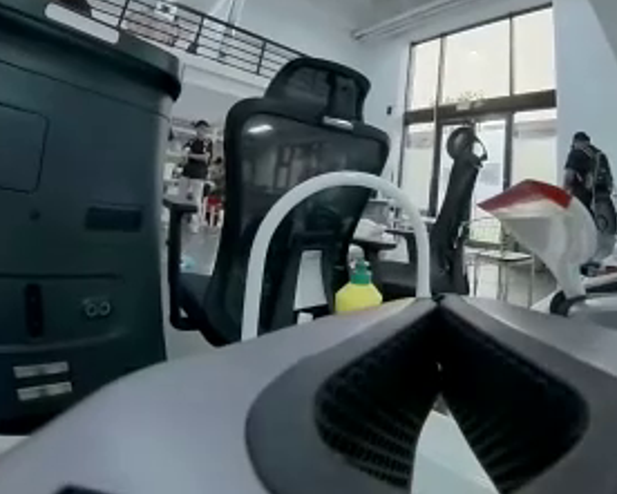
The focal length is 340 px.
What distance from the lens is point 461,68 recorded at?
472.1 centimetres

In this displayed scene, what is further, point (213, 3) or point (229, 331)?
point (213, 3)

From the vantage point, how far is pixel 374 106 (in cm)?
620.1

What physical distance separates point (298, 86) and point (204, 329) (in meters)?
0.676

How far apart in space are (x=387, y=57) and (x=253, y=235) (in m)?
6.420

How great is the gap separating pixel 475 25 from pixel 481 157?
16.331 feet

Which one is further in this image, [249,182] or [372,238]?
[372,238]

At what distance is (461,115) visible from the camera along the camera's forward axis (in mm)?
4852

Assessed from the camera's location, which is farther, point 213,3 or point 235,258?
point 213,3

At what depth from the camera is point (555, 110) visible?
11.254 feet

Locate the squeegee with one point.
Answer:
[542,226]

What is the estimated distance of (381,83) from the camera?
6.054 m

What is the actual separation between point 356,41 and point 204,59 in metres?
3.118

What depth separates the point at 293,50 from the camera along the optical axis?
5534 mm

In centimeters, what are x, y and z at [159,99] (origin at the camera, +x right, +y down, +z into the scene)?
(-31.6, -27.4, 66.3)

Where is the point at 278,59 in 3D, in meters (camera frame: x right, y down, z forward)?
(-0.714, -3.232, 5.570)

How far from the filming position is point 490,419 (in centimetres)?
8.6

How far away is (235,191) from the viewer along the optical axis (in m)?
0.843
